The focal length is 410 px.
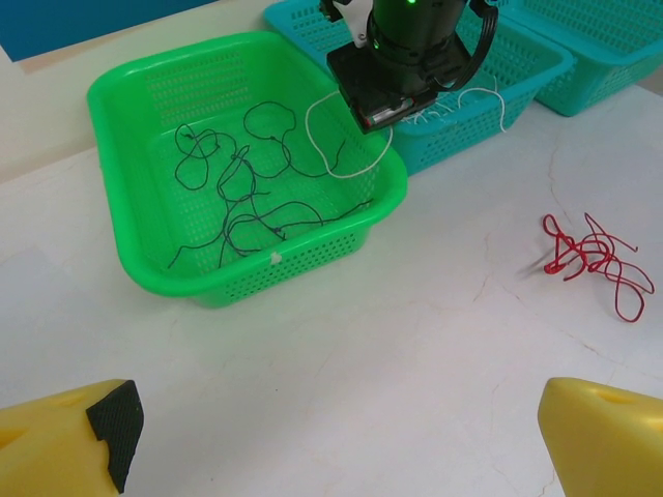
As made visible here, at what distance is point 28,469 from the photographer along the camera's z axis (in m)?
0.063

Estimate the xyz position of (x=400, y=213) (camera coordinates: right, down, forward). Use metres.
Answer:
(0.079, -0.040, 0.474)

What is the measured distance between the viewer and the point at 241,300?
411 millimetres

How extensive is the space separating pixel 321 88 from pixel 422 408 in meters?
0.355

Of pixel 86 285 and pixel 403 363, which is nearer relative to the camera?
pixel 403 363

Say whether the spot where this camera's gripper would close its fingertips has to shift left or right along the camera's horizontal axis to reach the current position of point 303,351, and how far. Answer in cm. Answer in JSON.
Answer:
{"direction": "left", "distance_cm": 2.8}

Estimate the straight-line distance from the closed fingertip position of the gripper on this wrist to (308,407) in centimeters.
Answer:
27.4

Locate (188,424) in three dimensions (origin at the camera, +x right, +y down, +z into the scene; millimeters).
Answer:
(-122, 149, 342)

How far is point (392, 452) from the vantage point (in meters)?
0.324

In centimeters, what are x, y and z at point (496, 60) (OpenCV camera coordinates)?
(22.5, -25.6, 55.2)

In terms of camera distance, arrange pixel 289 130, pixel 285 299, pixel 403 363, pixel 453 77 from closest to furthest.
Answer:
pixel 453 77 → pixel 403 363 → pixel 285 299 → pixel 289 130

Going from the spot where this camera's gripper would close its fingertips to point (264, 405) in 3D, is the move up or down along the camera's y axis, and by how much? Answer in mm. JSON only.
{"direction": "down", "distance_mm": 101}

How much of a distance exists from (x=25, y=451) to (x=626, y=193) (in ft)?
1.932

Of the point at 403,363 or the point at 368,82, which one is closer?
the point at 368,82

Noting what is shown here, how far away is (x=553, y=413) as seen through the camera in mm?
89

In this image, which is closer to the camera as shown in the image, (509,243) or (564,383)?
(564,383)

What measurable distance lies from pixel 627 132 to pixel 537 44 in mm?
184

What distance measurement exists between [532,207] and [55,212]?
572 mm

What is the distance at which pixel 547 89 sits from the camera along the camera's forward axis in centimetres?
56.2

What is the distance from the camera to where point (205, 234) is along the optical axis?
1.499 feet

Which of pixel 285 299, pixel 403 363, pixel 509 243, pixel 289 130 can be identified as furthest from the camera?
pixel 289 130

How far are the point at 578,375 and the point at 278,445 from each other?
26.7cm

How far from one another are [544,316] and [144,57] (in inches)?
21.92

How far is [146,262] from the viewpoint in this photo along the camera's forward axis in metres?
0.331

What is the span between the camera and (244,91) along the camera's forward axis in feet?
1.907

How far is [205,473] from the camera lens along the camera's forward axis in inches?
12.56

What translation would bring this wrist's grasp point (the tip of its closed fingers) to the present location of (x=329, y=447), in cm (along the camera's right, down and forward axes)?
(-0.3, 12.7, 23.4)
